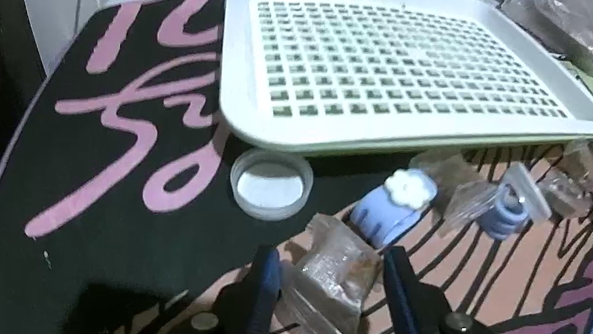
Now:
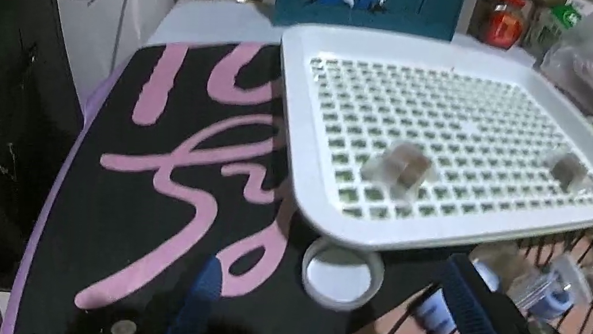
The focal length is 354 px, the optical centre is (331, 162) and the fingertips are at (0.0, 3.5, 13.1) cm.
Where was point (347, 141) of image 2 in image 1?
[286, 67]
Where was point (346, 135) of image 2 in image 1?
[286, 62]
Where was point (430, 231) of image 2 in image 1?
[362, 134]
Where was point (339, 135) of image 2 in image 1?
[279, 62]
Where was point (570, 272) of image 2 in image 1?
[524, 185]
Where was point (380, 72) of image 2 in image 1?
[327, 9]
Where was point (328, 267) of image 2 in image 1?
[260, 180]
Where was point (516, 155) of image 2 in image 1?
[466, 78]
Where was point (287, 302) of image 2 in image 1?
[217, 214]
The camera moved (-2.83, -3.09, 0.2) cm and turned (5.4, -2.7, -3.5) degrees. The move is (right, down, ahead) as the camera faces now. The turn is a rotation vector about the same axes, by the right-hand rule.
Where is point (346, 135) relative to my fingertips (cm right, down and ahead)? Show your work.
In image 1: (286, 62)
Lens distortion: too large to triangulate
Depth by eye ≈ 24.9 cm
Right of the camera = (x - centre x) · depth / focal length = (346 - 331) · 24.9 / 354 = 1.1 cm
Down from the camera = (y - centre y) · depth / focal length = (135 - 162) · 24.9 / 354 = -1.9 cm
From the fingertips = (right, down, depth) - fingertips = (1.1, -1.9, 24.9) - (0.0, 3.5, 13.1) = (1.1, -5.4, 11.8) cm
Between the fingers? no
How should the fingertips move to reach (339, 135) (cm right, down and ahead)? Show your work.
In image 1: (279, 62)
Lens distortion: too large to triangulate
Depth by eye ≈ 24.9 cm
Right of the camera = (x - centre x) · depth / focal length = (339 - 331) · 24.9 / 354 = 0.6 cm
Down from the camera = (y - centre y) · depth / focal length = (135 - 162) · 24.9 / 354 = -1.9 cm
From the fingertips = (right, down, depth) - fingertips = (0.6, -1.9, 24.9) - (0.0, 3.5, 13.1) = (0.6, -5.4, 11.8) cm
Between the fingers? no
